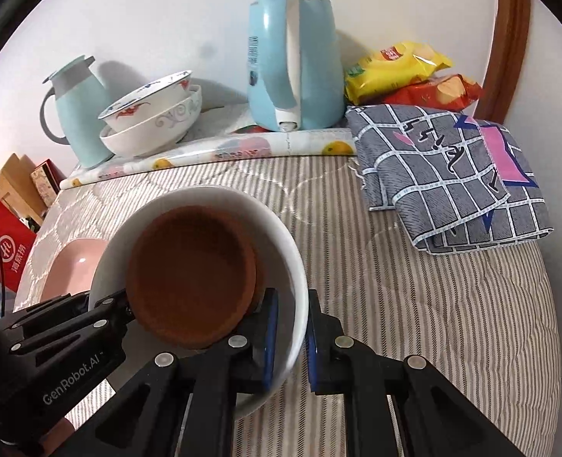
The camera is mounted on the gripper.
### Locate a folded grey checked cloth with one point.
column 452, row 173

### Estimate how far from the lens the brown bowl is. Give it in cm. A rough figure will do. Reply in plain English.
The brown bowl appears at a camera distance of 12 centimeters.

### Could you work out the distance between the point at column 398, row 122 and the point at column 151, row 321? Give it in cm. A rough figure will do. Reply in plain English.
The real-world distance between the point at column 398, row 122 and the point at column 151, row 321 is approximately 29 centimeters.

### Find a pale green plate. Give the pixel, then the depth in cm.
This image doesn't seem to have a pale green plate in it.

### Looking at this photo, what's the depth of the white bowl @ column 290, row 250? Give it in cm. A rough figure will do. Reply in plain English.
The white bowl @ column 290, row 250 sits 10 centimeters from the camera.

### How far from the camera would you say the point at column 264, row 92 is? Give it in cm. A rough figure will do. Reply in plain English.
In camera coordinates, the point at column 264, row 92 has a depth of 28 centimeters.

